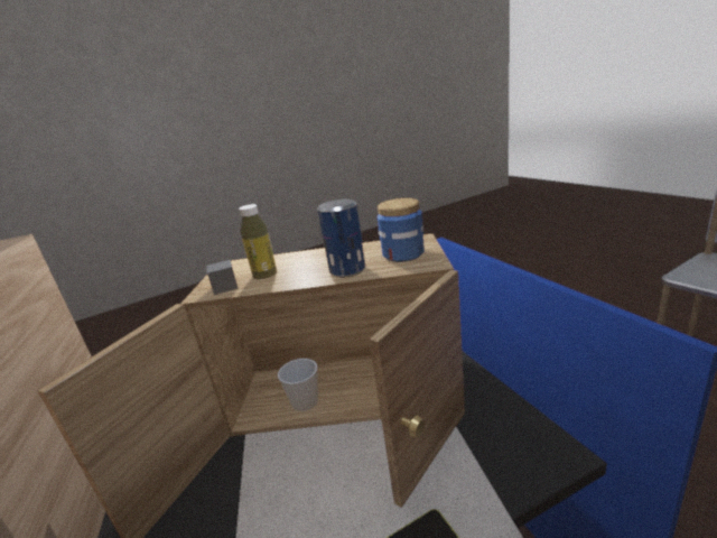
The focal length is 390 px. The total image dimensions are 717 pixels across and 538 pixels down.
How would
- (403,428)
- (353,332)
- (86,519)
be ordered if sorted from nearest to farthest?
1. (403,428)
2. (86,519)
3. (353,332)

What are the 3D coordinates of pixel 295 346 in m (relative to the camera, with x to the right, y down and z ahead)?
(-0.149, 0.183, 0.907)

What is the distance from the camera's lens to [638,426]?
30.50 inches

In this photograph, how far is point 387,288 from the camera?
33.47 inches

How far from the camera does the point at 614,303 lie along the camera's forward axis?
7.888 ft

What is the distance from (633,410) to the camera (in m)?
0.774

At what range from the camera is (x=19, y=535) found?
45.4 cm

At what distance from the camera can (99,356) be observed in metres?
0.525

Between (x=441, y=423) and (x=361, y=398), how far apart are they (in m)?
0.199

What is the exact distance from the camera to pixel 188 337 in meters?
0.663

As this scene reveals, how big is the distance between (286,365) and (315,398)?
9.0cm

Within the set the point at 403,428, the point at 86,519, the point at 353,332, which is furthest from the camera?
the point at 353,332

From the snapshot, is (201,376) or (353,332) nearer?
(201,376)

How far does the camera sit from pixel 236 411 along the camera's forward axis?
797 millimetres

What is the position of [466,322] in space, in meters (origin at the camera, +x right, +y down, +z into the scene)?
(0.353, 0.174, 1.258)

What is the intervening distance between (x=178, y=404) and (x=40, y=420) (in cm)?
18.0

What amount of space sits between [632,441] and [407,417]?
0.572m

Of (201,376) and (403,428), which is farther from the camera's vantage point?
(201,376)

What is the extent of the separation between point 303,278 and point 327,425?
30.1 cm

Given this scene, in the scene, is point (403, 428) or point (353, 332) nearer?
point (403, 428)

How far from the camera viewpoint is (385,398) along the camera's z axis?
19.63 inches

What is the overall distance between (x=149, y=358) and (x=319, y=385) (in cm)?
37.2

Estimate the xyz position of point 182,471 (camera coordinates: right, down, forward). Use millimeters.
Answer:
(-301, 345, 657)
